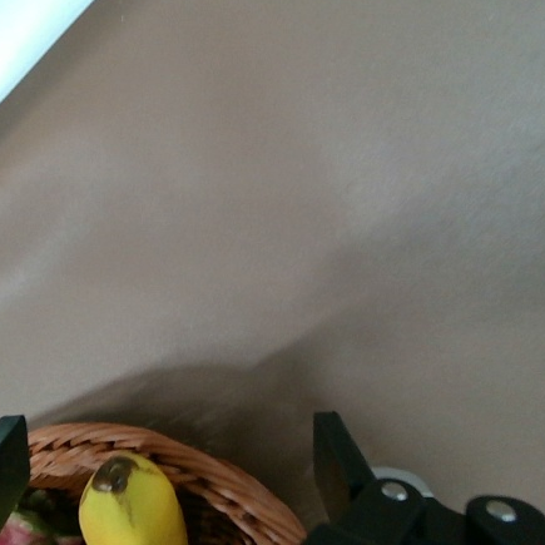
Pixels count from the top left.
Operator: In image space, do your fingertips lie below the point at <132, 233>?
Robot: Yes
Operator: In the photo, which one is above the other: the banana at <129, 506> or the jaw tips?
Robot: The jaw tips
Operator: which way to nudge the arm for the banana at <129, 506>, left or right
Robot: Left
